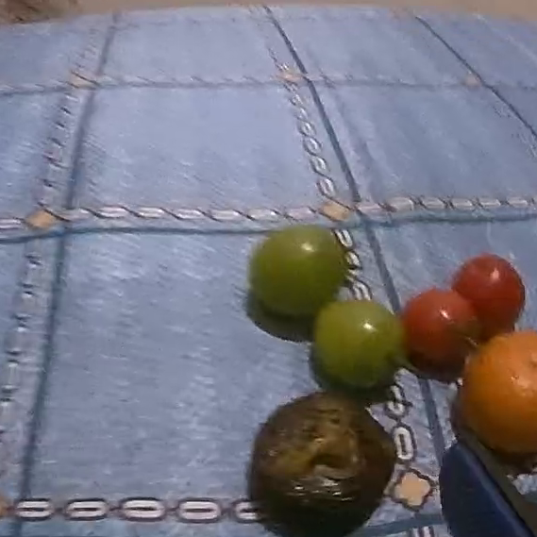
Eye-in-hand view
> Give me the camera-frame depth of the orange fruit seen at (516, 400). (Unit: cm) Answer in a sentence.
In this image, the depth of the orange fruit seen at (516, 400) is roughly 15.0 centimeters.
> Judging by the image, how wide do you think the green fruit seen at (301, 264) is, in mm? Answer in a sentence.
The span of the green fruit seen at (301, 264) from edge to edge is 33 millimeters.
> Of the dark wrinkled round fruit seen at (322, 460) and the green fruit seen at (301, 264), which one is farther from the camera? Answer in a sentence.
When the green fruit seen at (301, 264) and the dark wrinkled round fruit seen at (322, 460) are compared by camera distance, the farther is the green fruit.
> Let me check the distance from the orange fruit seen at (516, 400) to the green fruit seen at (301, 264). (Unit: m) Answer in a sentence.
The real-world distance between the orange fruit seen at (516, 400) and the green fruit seen at (301, 264) is approximately 0.082 meters.
